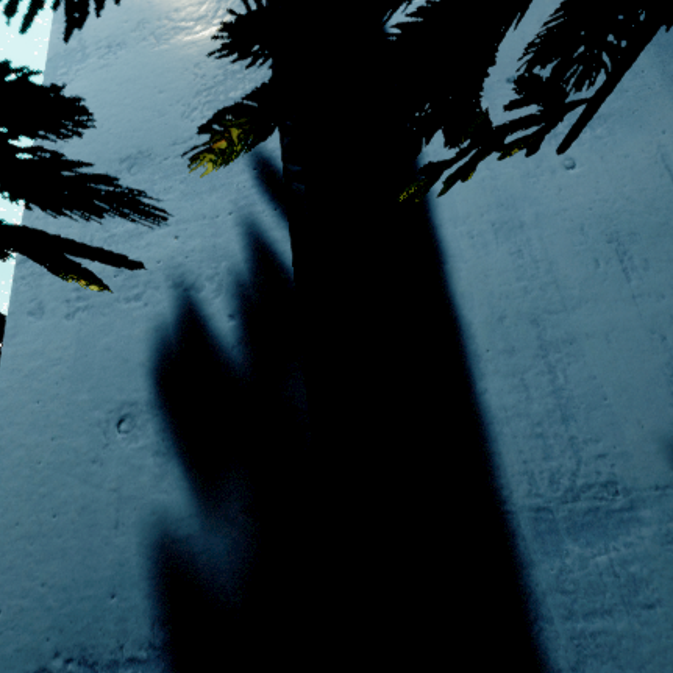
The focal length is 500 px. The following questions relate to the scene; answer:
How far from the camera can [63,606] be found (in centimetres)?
112

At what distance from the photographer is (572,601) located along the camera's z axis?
1353 mm

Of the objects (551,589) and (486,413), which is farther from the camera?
(486,413)

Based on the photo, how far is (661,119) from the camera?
6.27 ft

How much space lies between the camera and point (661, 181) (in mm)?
1810

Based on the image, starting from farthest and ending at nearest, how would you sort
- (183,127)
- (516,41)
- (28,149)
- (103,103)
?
(516,41) > (103,103) > (183,127) > (28,149)

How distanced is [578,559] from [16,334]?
175 cm

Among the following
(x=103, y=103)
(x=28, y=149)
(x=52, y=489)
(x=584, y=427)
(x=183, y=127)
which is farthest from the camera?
(x=103, y=103)

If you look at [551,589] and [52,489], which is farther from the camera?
[551,589]

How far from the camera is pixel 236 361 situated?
1.28 meters

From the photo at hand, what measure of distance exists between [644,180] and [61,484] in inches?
82.6

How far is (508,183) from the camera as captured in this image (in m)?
1.93

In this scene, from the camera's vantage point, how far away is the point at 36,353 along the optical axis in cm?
142

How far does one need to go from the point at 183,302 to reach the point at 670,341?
1.48m

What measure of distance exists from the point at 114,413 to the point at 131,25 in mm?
1559

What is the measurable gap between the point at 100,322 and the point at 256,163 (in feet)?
2.18

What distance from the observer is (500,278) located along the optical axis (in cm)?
178

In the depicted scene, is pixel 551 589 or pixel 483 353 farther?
pixel 483 353

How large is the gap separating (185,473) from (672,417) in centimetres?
140

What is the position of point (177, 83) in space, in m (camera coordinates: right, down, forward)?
(-0.56, -0.88, 1.77)

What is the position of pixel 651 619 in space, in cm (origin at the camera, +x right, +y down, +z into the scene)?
(83, 75, 131)

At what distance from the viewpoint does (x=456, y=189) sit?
1965 millimetres

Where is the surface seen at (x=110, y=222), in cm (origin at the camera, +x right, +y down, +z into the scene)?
(-71, -35, 157)
